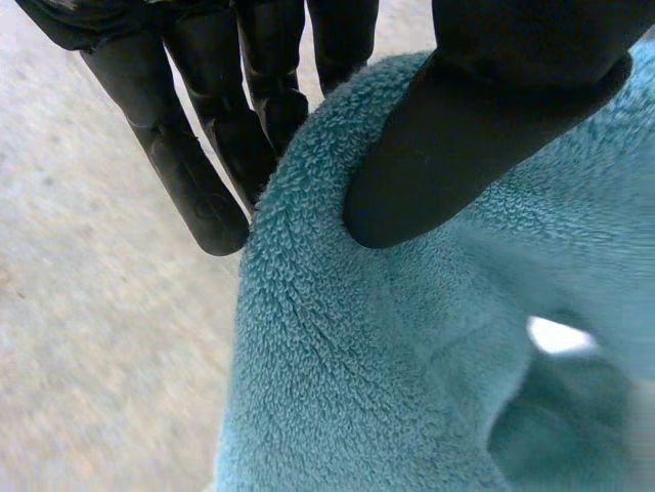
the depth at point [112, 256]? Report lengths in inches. roughly 22.5 inches
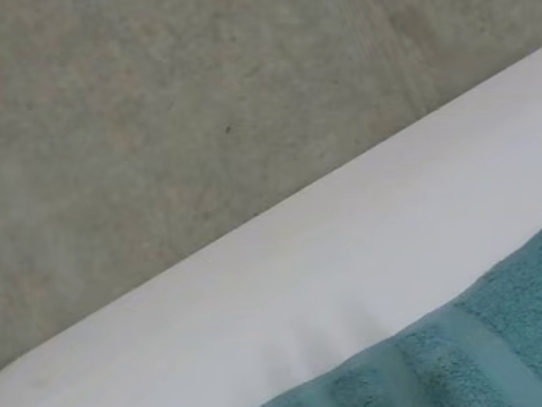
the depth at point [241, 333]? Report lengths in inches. roughly 18.7 inches
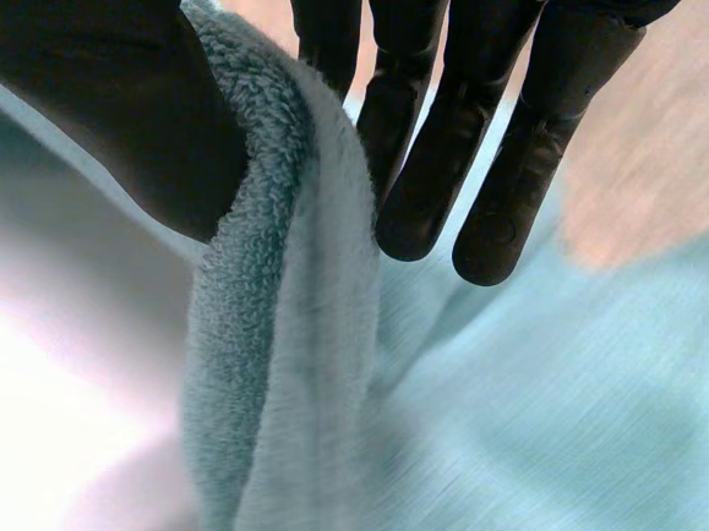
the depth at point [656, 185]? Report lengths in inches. roughly 21.6 inches
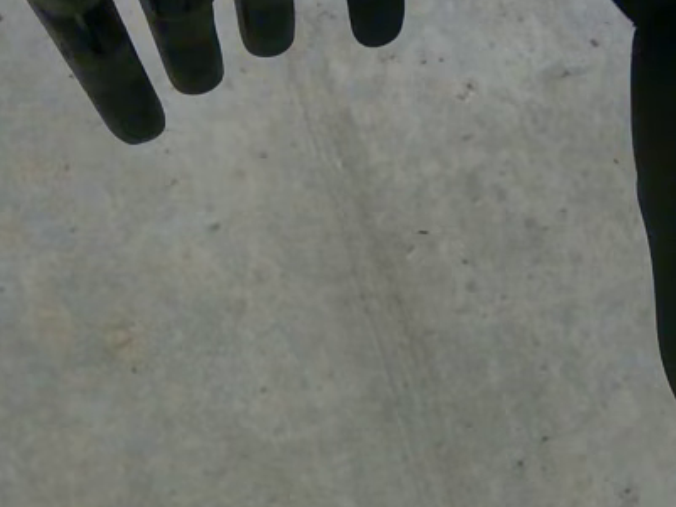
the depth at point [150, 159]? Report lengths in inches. roughly 27.0 inches
